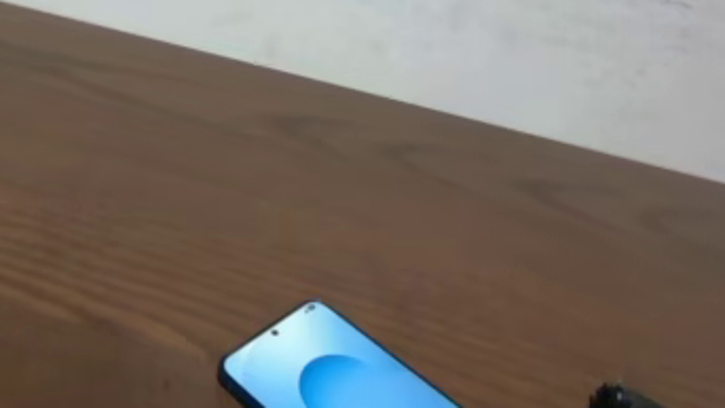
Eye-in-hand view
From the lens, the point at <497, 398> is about 35.1 centimeters away.
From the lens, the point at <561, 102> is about 61.7 centimeters away.
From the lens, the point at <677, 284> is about 49.5 centimeters away.
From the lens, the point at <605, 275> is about 47.5 centimeters away.
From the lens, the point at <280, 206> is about 43.1 centimeters away.
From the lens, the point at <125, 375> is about 28.9 centimeters away.
